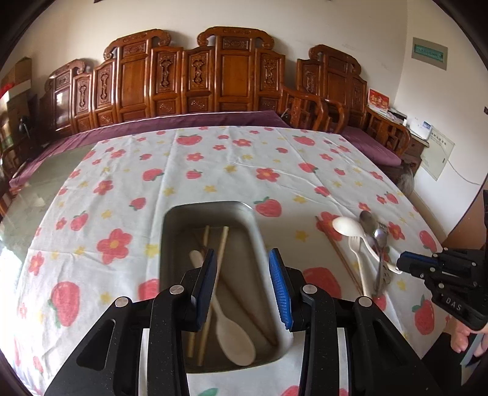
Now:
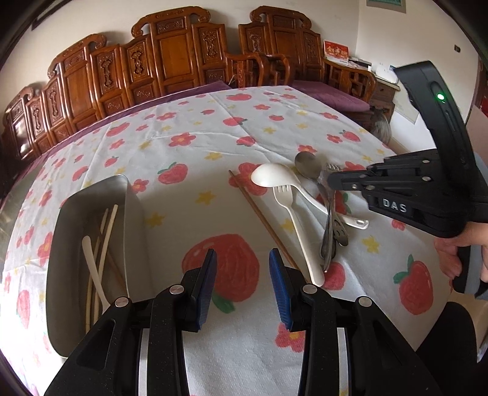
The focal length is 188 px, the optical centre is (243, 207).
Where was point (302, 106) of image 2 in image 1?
[356, 162]
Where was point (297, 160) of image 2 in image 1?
[361, 218]
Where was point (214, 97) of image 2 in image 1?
[282, 134]
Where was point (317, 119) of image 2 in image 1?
[368, 178]
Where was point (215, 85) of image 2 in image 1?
[268, 114]
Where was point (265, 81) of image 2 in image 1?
[320, 126]
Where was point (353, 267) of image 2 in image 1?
[391, 298]
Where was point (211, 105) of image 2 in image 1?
[282, 143]
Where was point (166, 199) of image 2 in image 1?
[268, 230]
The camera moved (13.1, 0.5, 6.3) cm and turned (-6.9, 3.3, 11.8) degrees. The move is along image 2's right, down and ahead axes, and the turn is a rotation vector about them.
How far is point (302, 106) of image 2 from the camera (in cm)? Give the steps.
Match in image 1: (356, 162)
Lens distortion: too large to triangulate
Depth ≈ 46.4 cm
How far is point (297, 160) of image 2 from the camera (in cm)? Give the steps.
Match in image 1: (361, 218)
Lens distortion: too large to triangulate
Depth ≈ 26.9 cm
